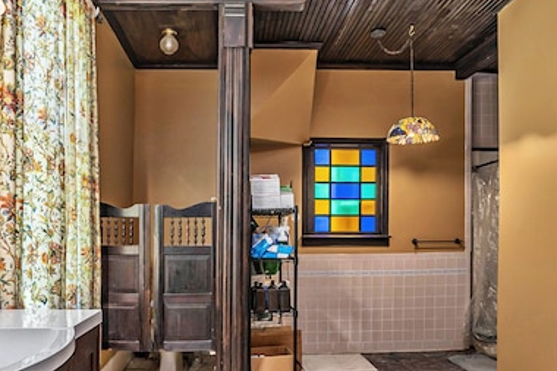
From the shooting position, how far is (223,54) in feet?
10.2

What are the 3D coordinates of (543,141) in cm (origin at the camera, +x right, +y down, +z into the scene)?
(171, -27, 310)

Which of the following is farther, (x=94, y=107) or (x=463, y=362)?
(x=463, y=362)

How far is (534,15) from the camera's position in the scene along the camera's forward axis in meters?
3.24

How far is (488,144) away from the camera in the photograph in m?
4.98

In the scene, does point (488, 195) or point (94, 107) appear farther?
point (488, 195)

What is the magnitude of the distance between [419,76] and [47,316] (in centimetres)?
438

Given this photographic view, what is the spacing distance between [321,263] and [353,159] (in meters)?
1.15

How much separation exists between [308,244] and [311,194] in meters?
0.51

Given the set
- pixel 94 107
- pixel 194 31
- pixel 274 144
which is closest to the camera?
pixel 94 107

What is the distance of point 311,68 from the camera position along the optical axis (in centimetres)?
425

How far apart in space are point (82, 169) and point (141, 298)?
0.94 metres

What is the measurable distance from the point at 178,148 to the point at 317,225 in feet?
5.28

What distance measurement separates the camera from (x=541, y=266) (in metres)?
3.04

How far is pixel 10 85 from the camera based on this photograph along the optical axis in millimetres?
1886

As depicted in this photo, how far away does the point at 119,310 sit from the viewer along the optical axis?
3.01 meters

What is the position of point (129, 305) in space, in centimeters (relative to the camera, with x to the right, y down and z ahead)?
(-100, 81, 301)

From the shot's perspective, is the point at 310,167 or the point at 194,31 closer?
the point at 194,31

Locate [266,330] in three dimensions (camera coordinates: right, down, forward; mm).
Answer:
(-96, 1106, 3410)

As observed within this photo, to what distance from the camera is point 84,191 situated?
2.69 metres

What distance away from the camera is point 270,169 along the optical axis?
4.73m

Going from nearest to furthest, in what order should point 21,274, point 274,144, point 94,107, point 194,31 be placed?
point 21,274 < point 94,107 < point 194,31 < point 274,144

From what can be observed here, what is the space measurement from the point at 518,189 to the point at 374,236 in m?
1.67
